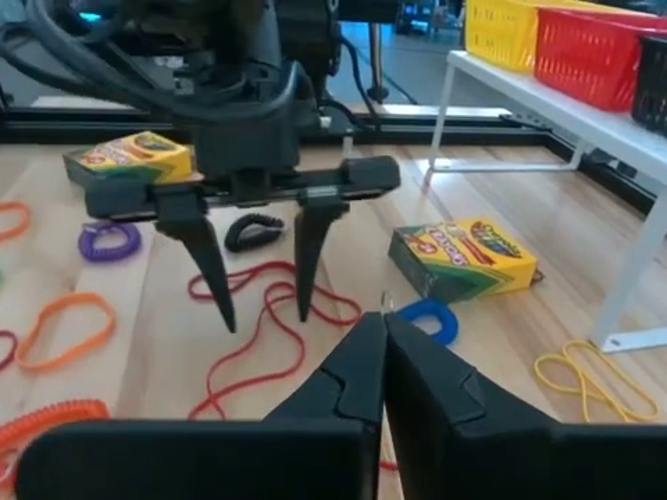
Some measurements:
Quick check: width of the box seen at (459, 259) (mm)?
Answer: 105 mm.
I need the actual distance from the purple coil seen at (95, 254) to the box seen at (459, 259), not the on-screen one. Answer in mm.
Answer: 281 mm.
